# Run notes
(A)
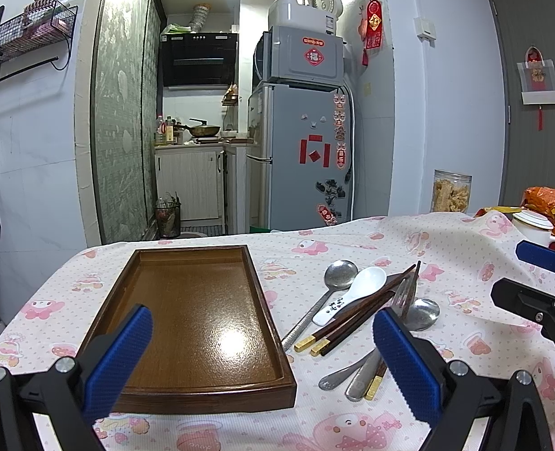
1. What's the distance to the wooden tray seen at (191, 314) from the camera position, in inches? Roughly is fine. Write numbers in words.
Eleven inches.
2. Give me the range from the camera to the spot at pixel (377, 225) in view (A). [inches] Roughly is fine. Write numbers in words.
Twenty-three inches.
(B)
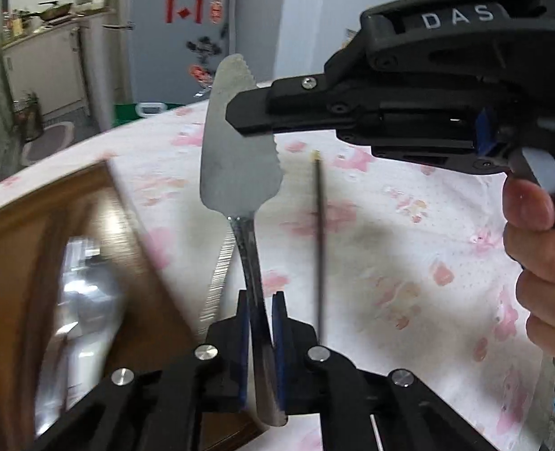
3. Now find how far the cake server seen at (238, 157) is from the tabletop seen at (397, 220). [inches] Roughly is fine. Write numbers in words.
Nine inches.
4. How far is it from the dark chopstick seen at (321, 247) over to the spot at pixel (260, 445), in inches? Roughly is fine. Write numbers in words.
Six inches.
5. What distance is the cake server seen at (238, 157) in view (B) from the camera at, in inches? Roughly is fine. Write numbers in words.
Four inches.
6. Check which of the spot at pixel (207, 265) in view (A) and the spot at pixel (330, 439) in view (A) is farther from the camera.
The spot at pixel (207, 265) in view (A).
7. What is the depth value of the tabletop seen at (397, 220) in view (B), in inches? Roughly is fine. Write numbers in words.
Eleven inches.
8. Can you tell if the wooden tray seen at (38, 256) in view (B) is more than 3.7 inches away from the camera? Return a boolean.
True
